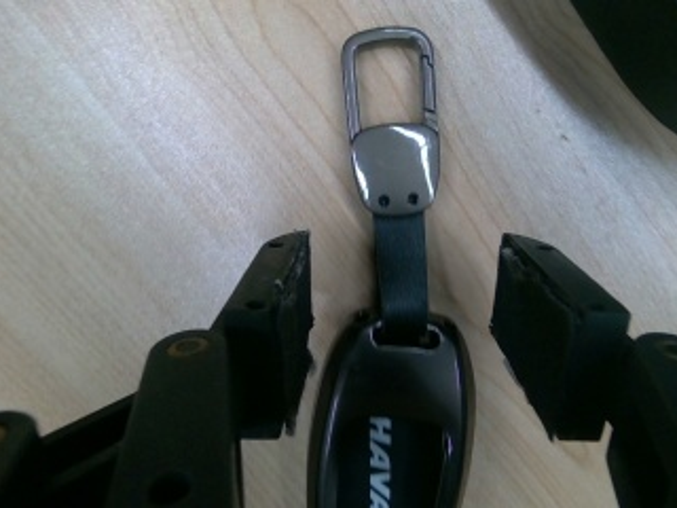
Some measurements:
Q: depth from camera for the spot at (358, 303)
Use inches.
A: Roughly 4.9 in
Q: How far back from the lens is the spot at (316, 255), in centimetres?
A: Roughly 12.2 cm
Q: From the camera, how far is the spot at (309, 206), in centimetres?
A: Roughly 11.9 cm
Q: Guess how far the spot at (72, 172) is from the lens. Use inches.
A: Roughly 4.7 in
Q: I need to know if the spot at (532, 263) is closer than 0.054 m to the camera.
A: No
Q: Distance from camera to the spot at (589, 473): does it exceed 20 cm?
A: No
